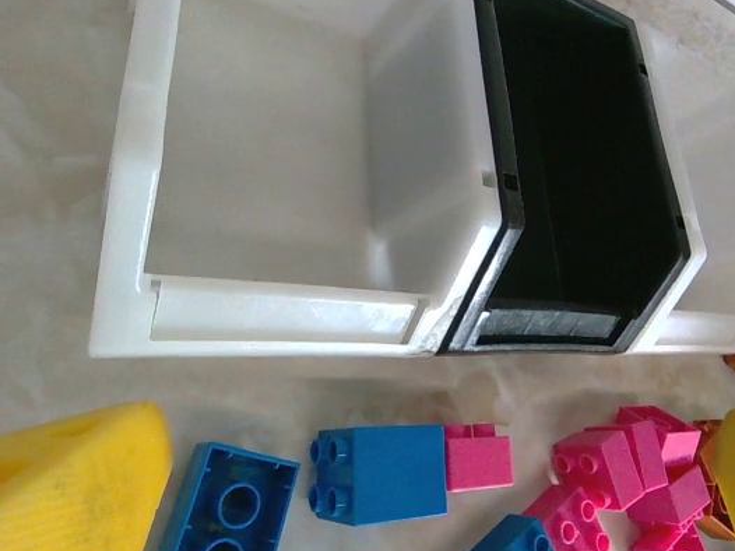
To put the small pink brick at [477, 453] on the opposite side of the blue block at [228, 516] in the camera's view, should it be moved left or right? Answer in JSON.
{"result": "left"}
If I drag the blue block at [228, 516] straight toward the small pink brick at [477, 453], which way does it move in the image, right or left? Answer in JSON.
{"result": "right"}
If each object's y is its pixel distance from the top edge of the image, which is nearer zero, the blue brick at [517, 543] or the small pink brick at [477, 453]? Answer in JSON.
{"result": "the small pink brick"}
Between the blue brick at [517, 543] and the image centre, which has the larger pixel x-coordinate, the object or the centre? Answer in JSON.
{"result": "the object"}
